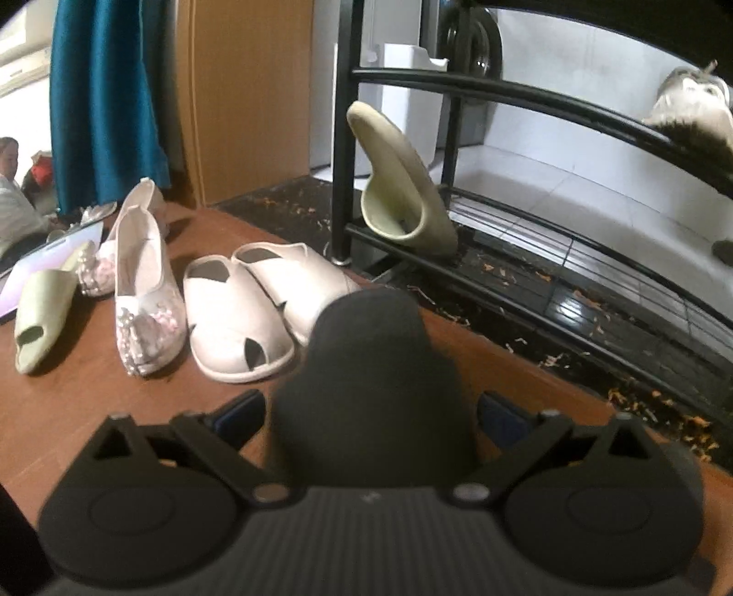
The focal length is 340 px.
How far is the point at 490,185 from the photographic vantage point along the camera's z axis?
2.878 ft

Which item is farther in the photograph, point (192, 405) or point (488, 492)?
point (192, 405)

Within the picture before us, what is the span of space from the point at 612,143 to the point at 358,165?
4.082ft

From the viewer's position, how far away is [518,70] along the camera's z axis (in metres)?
1.215

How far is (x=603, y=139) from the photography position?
1129 mm

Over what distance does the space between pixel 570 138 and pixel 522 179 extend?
60.3 centimetres

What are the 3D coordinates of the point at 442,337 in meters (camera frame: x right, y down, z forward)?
(0.078, 0.028, 0.357)

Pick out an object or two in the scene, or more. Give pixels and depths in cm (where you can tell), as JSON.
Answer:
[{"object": "black shoe rack", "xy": [526, 94], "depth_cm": 21.8}, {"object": "person", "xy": [11, 192]}, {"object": "teal curtain", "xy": [100, 100]}, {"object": "wooden panel", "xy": [247, 92], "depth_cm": 55.6}, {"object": "pale green slipper", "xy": [39, 311]}]

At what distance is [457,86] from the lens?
0.839 ft

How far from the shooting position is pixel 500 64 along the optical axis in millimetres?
1189

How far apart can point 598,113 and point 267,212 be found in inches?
22.21

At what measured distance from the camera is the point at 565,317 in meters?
0.401

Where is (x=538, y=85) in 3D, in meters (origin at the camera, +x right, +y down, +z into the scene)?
(0.802, -1.072, 1.196)

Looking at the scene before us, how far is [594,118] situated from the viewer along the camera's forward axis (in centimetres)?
19.1

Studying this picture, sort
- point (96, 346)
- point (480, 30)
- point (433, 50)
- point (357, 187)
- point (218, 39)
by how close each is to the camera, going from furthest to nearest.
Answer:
point (480, 30) → point (433, 50) → point (357, 187) → point (218, 39) → point (96, 346)

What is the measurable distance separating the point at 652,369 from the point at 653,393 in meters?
0.050

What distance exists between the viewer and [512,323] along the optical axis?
383 millimetres

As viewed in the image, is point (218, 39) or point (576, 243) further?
point (576, 243)
